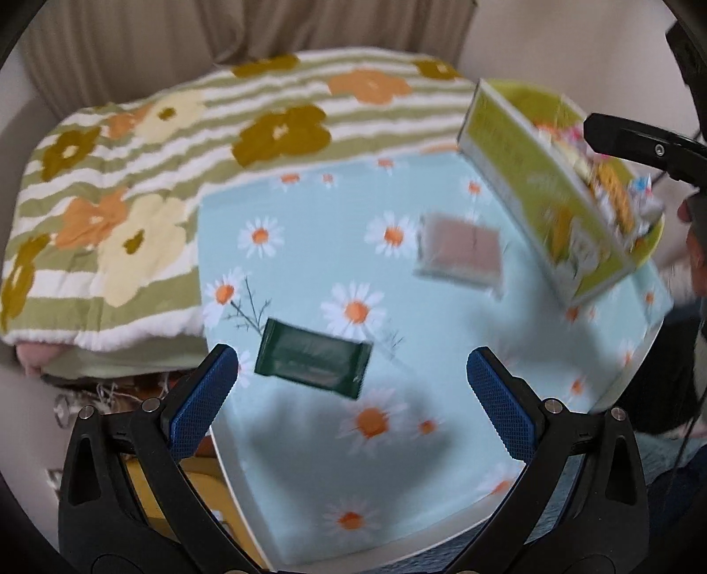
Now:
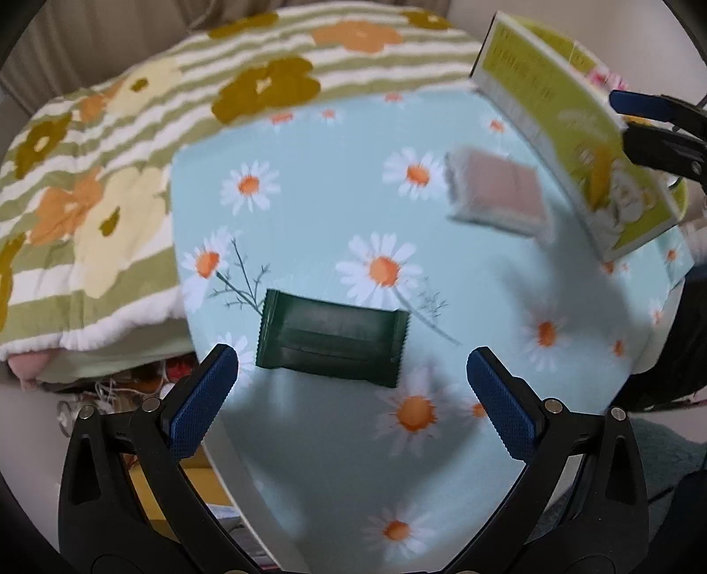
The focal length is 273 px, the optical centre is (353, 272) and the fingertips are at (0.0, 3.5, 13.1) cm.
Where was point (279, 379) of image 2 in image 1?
[270, 385]
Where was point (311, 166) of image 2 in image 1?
[310, 225]
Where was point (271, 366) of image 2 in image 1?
[266, 374]
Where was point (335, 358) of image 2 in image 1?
[313, 373]
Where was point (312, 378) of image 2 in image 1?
[294, 386]
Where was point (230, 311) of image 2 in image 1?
[239, 331]
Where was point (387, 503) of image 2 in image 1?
[343, 494]
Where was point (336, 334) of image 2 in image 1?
[315, 356]
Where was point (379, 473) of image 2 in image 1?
[339, 466]
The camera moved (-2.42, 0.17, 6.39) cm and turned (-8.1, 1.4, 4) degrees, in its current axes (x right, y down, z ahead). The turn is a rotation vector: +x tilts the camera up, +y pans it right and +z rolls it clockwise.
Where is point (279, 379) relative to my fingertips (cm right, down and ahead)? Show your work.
Match in image 1: (270, 385)
Lens distortion: too large to triangulate
Estimated depth ~ 16.8 cm
Right of the camera ~ -5.0 cm
Down from the camera ~ 7.1 cm
Offset = (right, down, depth) - fingertips = (-5.0, 7.1, 16.8) - (0.0, 3.5, 13.1) = (-5.0, 3.6, 3.7) cm
Would the fingertips close on that exact spot? no
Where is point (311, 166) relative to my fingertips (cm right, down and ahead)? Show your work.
Match in image 1: (310, 225)
Lens distortion: too large to triangulate
Estimated depth ~ 22.5 cm
Right of the camera ~ -3.7 cm
Down from the camera ~ -9.3 cm
Offset = (right, down, depth) - fingertips = (-3.7, -9.3, 22.5) - (0.0, 3.5, 13.1) = (-3.7, -12.8, 9.4) cm
Would the fingertips close on that exact spot? no
